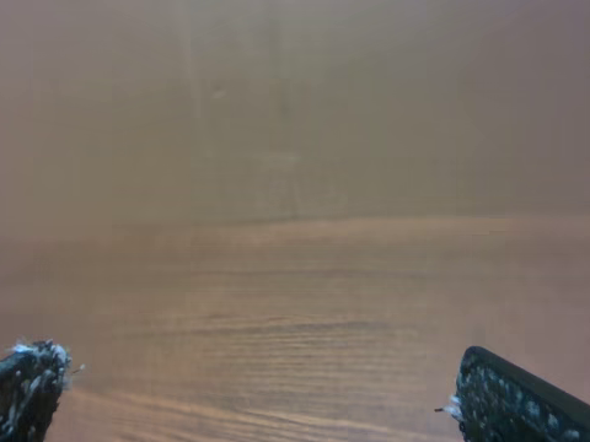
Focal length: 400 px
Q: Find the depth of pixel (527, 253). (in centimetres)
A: Roughly 47.4 cm
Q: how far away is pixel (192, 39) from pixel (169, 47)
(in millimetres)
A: Roughly 41 mm
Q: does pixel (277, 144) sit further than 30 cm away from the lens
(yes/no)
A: Yes
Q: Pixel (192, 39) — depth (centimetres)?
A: Roughly 58.3 cm
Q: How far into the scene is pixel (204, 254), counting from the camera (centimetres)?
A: Roughly 59.9 cm
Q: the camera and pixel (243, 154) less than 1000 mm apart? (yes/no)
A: Yes
